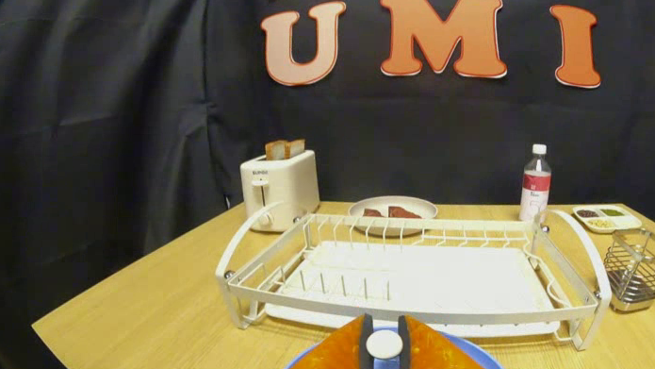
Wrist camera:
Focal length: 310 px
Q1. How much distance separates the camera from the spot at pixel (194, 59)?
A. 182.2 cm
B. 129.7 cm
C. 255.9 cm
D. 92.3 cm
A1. D

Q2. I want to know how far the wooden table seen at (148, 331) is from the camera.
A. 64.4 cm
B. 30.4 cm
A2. B

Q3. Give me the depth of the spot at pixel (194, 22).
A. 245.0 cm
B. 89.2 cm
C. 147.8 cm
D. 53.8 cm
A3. B

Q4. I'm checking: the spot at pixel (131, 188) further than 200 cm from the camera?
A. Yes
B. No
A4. B

